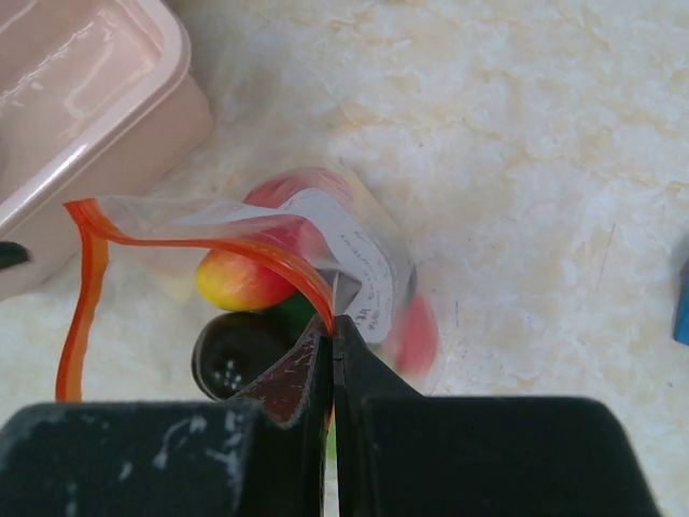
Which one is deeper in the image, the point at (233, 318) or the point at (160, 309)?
The point at (160, 309), I'd say.

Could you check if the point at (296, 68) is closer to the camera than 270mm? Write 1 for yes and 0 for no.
0

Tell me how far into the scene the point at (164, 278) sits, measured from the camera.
It's roughly 390mm from the lens.

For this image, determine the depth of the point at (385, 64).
Approximately 394mm.

